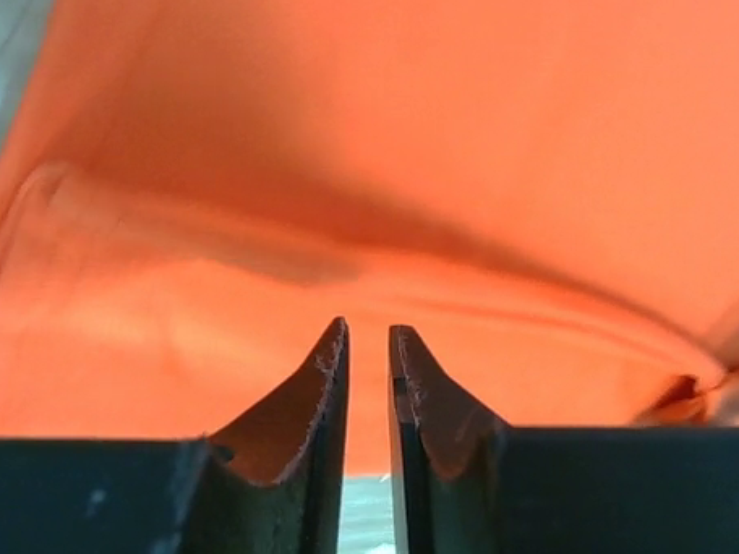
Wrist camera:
Query: Which is closer to the camera if you compare the spot at (287, 405) and the spot at (692, 350)?
Result: the spot at (287, 405)
Query: Which is closer to the camera if you compare the spot at (517, 266) and the spot at (290, 444)?
Result: the spot at (290, 444)
Query: Which is closer to the camera if you compare the spot at (149, 373) and the spot at (639, 490)?
Result: the spot at (639, 490)
Query: Can you measure the spot at (517, 266) to the spot at (290, 444)? Roughly is fine.
Result: 18 centimetres
Query: At what distance from the camera does the spot at (93, 345) appear? Roughly is fine.
Result: 18 centimetres
Query: Tell me the distance between the spot at (639, 490) and the spot at (149, 373). Roughly is fine.
Result: 18 centimetres
